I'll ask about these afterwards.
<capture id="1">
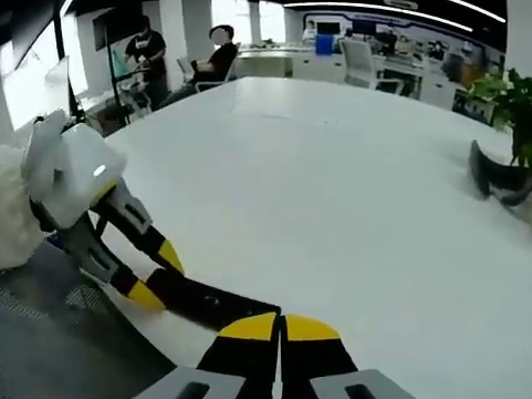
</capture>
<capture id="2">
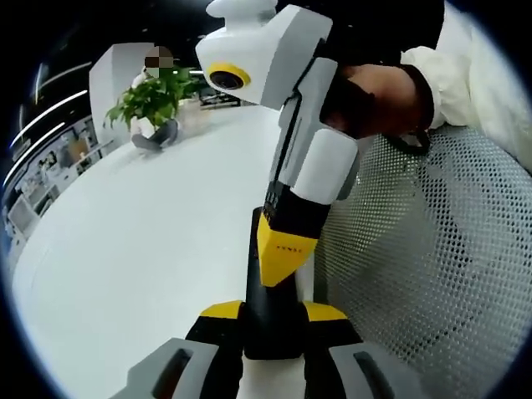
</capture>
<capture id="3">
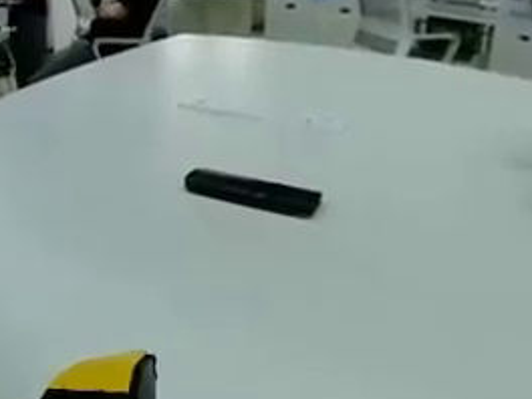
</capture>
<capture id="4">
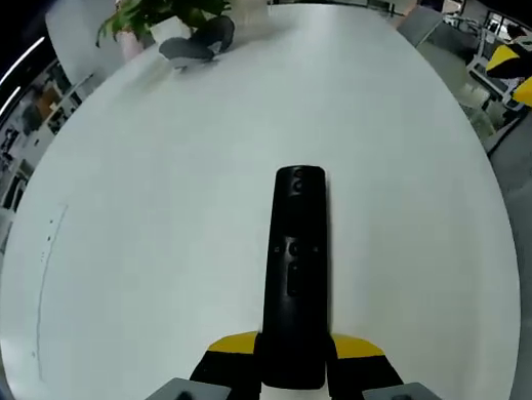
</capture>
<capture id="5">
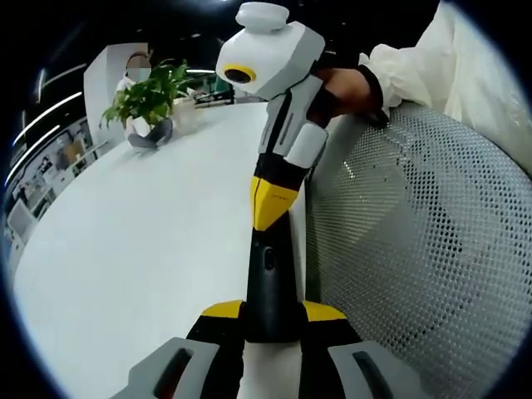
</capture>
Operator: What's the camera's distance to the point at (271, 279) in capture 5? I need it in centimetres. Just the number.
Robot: 11.9
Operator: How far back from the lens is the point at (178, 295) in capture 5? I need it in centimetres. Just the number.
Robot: 12.6
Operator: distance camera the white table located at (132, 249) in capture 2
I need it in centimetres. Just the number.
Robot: 16.6
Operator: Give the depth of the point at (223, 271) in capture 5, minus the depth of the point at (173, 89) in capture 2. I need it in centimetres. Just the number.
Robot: -30.1
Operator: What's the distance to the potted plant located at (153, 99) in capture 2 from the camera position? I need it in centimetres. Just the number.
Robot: 43.3
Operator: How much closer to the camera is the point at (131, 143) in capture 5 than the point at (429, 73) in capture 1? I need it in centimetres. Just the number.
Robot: 159.7
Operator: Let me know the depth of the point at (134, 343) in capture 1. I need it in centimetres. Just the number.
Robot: 17.8
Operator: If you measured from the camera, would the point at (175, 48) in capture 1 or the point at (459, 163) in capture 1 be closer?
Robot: point at (459, 163) in capture 1
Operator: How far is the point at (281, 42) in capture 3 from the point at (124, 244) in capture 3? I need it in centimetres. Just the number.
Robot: 92.5
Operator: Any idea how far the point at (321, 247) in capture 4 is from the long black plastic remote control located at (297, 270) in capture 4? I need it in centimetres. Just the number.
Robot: 2.0
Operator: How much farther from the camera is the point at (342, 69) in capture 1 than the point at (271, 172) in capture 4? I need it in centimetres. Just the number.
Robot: 193.7
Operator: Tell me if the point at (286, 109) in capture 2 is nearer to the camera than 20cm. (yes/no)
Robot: Yes.
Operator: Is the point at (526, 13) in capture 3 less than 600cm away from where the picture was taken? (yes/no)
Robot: Yes.
